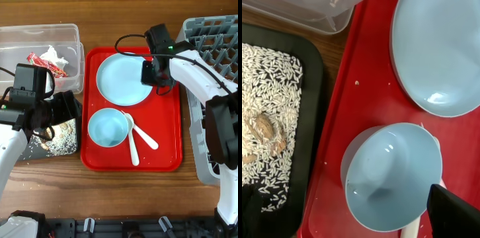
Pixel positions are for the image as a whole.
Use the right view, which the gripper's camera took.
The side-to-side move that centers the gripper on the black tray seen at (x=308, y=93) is 0.034 m to the left.
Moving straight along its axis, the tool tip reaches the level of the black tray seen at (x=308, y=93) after 0.125 m.
